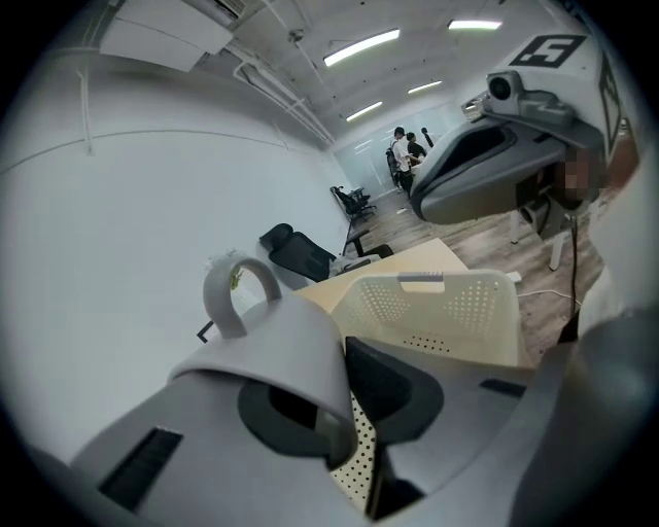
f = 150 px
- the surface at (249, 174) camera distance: 48.5 inches
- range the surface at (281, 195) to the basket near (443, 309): 70.4 inches
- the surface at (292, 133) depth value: 100.7 inches
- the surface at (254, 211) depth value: 45.9 inches
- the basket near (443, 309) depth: 9.1 inches
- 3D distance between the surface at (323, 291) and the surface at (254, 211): 38.3 inches
